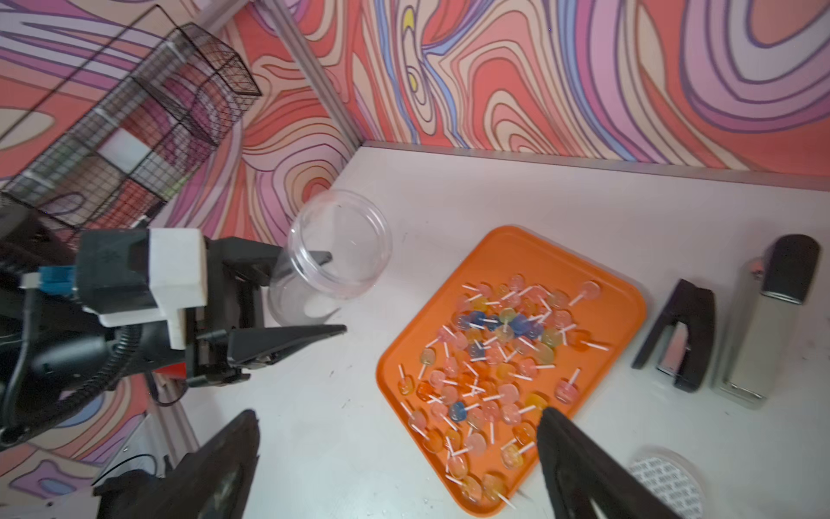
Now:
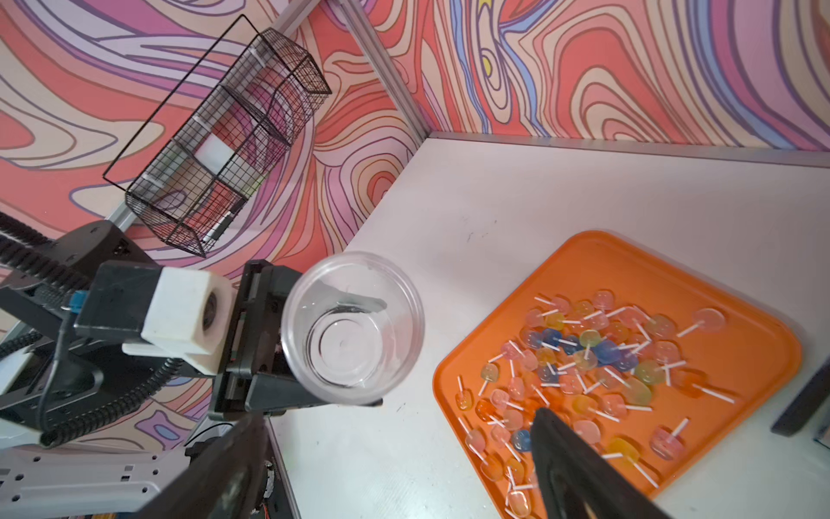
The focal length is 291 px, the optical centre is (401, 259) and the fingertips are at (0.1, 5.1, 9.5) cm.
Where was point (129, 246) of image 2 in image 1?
[49, 235]
